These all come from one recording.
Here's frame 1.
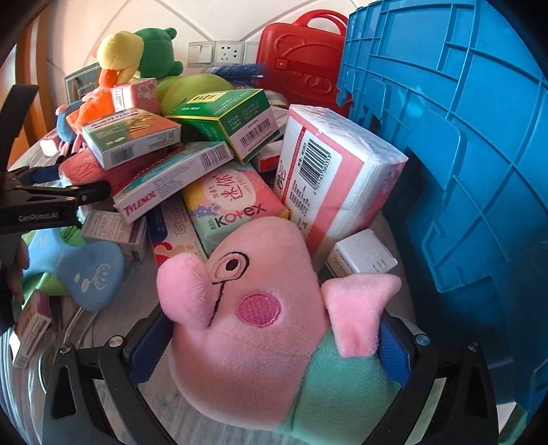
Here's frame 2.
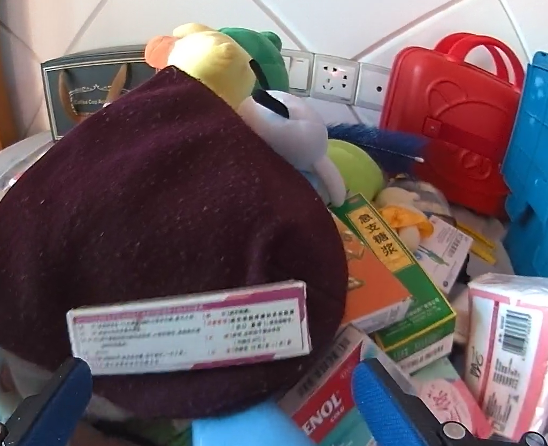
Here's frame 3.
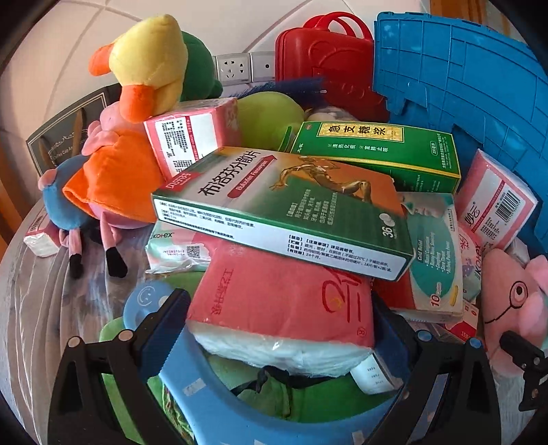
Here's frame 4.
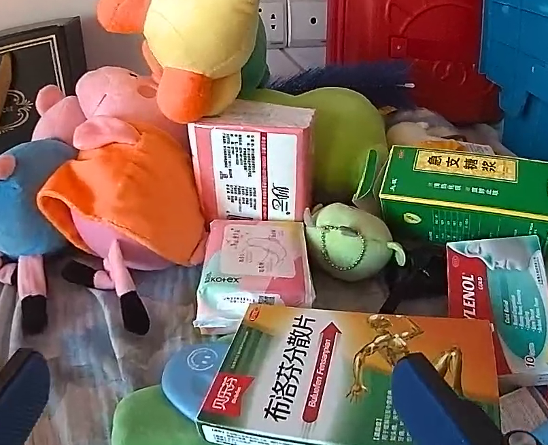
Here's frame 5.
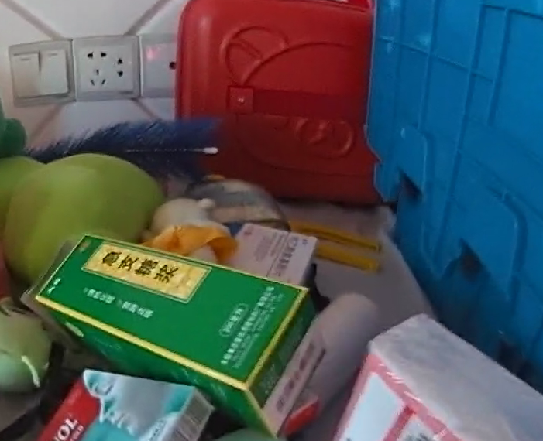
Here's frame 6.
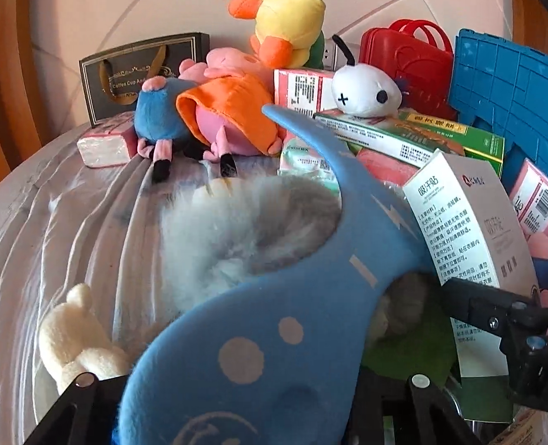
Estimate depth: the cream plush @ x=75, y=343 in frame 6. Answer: 0.083m.
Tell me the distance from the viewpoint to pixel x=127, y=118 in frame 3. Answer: 0.139m.
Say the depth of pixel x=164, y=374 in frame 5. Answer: 0.213m.
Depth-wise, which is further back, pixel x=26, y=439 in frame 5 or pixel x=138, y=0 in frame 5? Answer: Pixel x=138, y=0 in frame 5.
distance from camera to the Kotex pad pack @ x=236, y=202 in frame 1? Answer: 0.162m.
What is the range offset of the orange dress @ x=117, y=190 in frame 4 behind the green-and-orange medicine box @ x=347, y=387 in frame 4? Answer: 0.077m.
